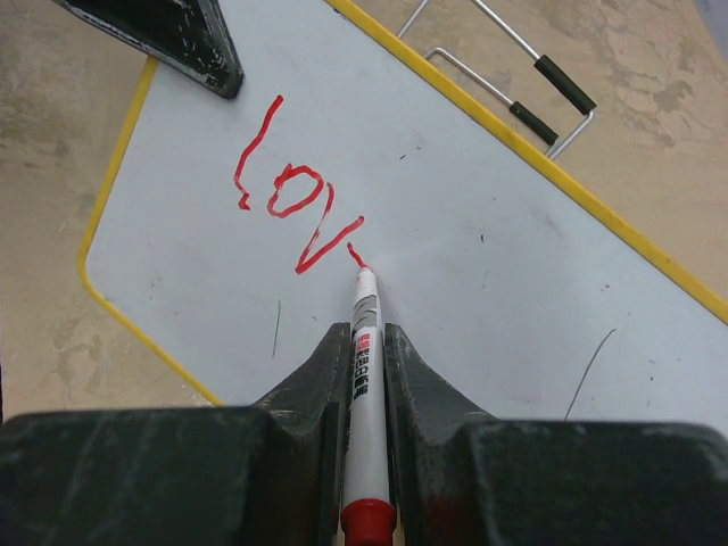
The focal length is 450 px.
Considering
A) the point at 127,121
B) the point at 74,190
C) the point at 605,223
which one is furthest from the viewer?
the point at 74,190

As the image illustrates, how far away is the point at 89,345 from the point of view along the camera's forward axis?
33.3cm

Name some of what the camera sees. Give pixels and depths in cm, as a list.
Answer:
- red marker (363, 375): 11.2 cm

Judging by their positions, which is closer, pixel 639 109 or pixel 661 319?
pixel 661 319

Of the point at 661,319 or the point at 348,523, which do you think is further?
the point at 661,319

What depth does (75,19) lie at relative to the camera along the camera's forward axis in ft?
1.342

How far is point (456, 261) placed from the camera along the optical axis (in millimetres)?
182

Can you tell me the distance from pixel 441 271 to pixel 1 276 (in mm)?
351

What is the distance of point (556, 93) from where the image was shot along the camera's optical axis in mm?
431

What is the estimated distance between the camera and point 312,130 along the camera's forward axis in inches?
7.26

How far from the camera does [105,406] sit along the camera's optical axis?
0.323 metres

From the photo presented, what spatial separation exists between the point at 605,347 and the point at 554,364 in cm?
2.0

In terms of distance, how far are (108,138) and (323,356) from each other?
37.2 centimetres

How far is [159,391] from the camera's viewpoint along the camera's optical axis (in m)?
0.328

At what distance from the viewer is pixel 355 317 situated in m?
0.149

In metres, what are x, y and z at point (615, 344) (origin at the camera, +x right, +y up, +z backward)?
(0.094, -0.025, -0.172)

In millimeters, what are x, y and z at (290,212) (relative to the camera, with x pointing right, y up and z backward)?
(-37, 30, -199)
